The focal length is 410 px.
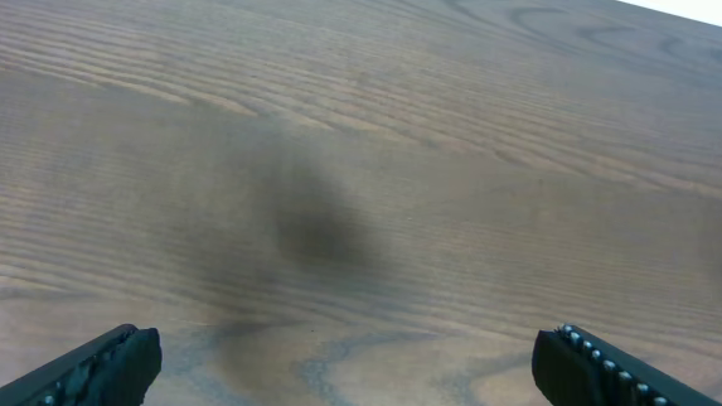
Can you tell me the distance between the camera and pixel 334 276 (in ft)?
1.065

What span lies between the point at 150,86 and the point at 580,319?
43.6 cm

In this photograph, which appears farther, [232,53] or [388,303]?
[232,53]

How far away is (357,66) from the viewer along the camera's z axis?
0.442 meters

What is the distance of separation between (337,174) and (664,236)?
341mm

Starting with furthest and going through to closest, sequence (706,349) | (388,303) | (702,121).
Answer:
1. (702,121)
2. (706,349)
3. (388,303)

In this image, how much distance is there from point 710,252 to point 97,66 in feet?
2.064

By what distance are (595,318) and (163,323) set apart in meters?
0.351

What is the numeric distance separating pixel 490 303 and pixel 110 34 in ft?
1.423

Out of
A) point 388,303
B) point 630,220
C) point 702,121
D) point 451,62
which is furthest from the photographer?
point 702,121

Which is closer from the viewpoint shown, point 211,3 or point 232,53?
point 232,53

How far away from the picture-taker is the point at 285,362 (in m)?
0.287

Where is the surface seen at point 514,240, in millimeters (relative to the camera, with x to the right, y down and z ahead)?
(141, 34, 378)

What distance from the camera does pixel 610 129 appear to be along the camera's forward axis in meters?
0.482

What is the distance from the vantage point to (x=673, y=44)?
23.67 inches

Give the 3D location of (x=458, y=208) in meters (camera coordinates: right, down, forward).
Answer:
(0.089, 0.005, 0.381)

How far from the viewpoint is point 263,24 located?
17.39 inches

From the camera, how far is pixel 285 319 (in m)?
0.300

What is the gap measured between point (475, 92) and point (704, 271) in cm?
29.1

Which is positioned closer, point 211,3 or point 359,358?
point 359,358

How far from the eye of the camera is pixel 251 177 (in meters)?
0.350

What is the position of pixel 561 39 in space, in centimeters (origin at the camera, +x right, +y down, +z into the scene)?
(26.5, -21.6, 54.6)

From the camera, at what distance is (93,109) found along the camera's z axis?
349 millimetres
